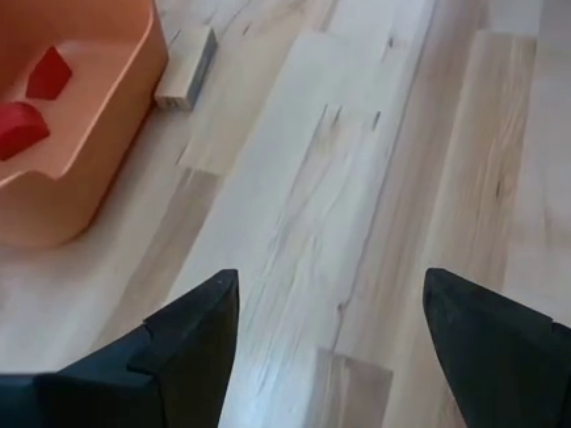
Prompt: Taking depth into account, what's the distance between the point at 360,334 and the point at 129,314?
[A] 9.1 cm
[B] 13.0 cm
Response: B

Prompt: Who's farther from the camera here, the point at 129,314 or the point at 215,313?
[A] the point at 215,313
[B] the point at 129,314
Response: B

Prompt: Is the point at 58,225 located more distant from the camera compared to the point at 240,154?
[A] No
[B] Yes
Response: A

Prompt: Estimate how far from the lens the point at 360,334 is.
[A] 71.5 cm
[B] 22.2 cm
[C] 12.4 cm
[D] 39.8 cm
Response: B

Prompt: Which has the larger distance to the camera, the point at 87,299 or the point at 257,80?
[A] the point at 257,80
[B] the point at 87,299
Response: A

